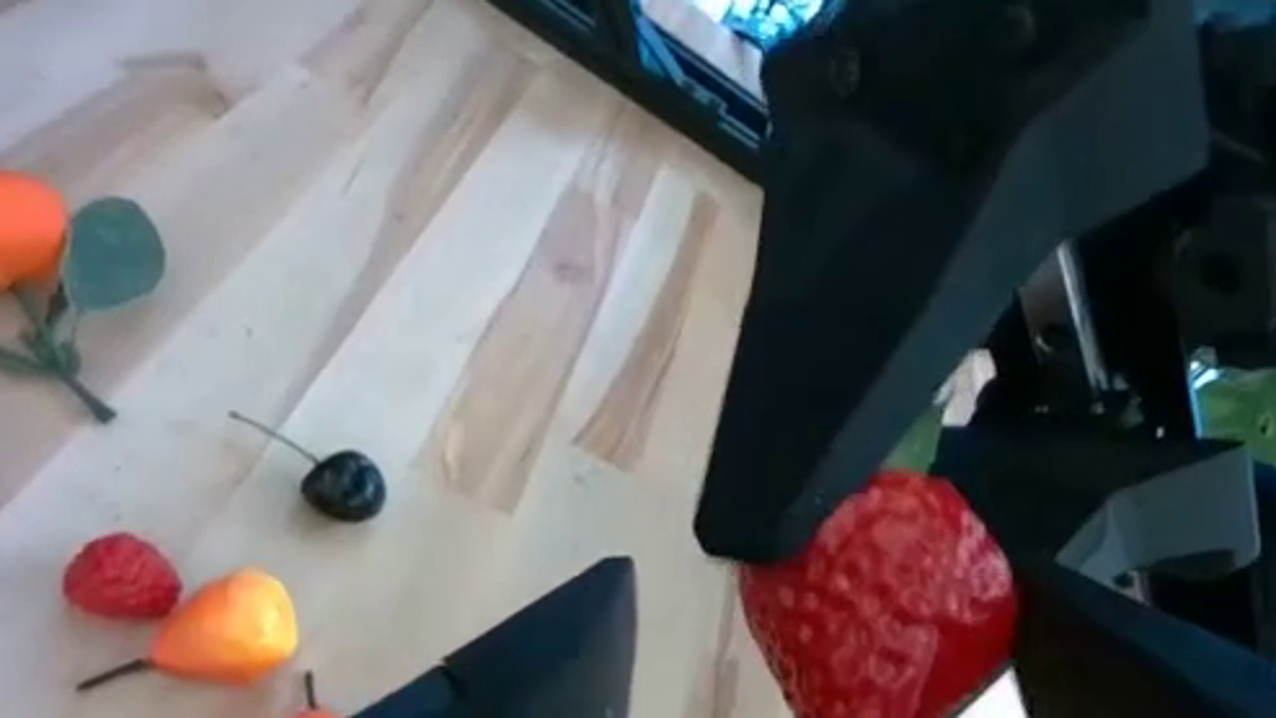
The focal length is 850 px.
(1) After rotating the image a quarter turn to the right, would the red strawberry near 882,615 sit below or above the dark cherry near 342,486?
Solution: Below.
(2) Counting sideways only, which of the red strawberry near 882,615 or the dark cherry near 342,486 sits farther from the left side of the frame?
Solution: The red strawberry.
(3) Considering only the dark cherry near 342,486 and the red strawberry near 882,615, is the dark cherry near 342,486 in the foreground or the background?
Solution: The background.
